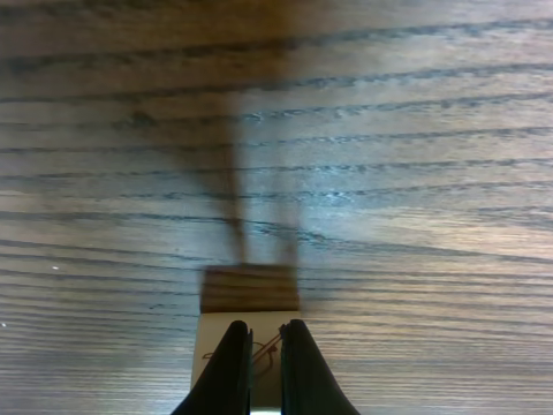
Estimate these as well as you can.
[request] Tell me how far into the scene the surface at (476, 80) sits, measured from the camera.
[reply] Around 68 millimetres
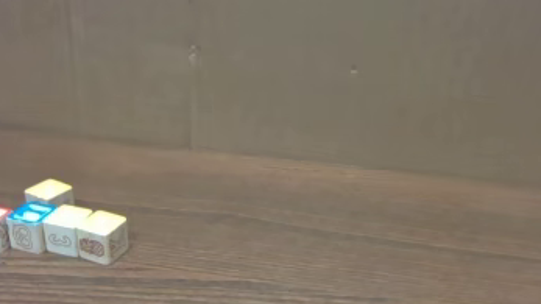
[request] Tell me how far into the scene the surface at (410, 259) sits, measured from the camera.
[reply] Around 449 millimetres
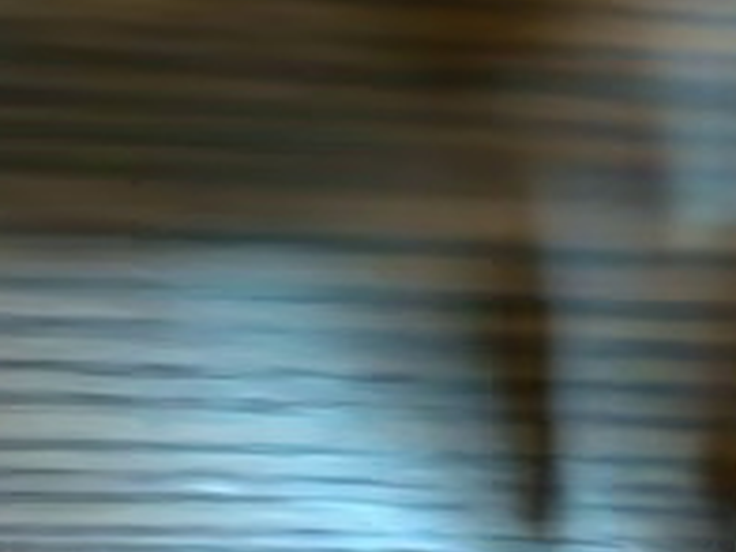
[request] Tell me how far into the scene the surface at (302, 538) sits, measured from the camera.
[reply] Around 100 millimetres
